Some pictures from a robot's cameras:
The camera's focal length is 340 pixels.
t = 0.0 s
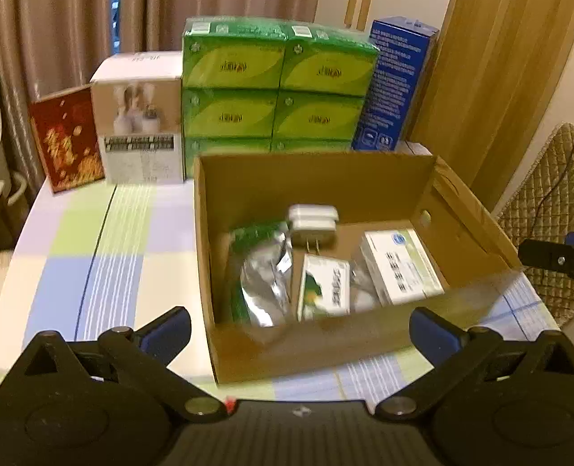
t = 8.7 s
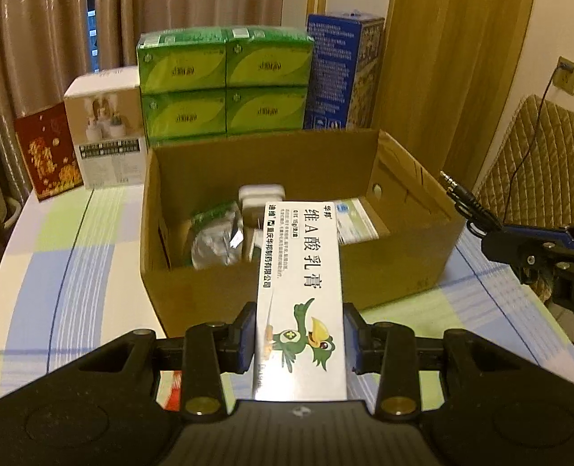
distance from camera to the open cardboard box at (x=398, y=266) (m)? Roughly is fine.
0.35 m

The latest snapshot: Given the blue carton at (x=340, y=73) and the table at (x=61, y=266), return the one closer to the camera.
the table

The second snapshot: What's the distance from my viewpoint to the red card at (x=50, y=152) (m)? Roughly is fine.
0.46 m

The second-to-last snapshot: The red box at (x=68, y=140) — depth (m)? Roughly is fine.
0.41 m

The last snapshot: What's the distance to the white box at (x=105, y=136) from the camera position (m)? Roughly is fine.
0.48 m

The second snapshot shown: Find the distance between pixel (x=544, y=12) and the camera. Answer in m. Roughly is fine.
0.58 m

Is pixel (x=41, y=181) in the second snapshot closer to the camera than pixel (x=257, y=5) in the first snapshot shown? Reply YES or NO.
YES

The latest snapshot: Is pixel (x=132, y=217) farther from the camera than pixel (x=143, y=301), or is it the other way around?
pixel (x=132, y=217)

